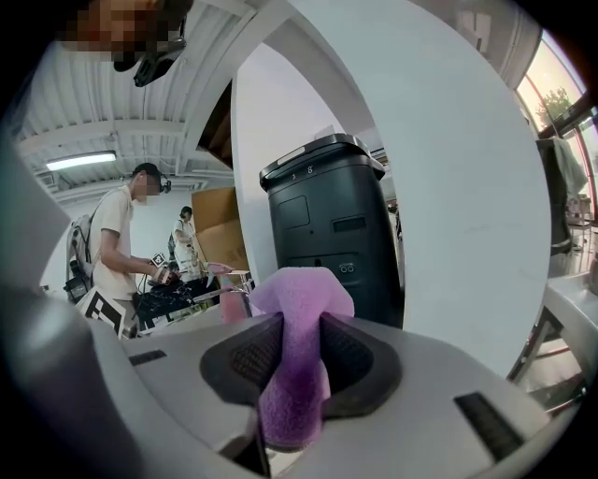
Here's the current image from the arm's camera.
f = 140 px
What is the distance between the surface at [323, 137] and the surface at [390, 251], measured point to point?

About 46.6 centimeters

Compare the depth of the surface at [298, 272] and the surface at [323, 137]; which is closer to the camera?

The surface at [298, 272]

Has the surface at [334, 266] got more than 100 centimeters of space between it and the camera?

No

